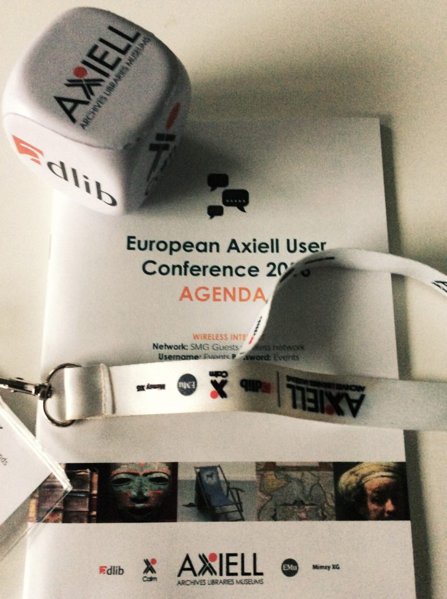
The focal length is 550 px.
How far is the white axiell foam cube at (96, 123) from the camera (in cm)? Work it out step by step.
Edges: (145, 29), (52, 186)
Real size ~ 7.2 cm
Apparent size = sqrt((145 - 52)**2 + (186 - 29)**2) = 182 px
Distance from the camera = focal length * real size / apparent size = 550 * 7.2 / 182 = 21.8 cm
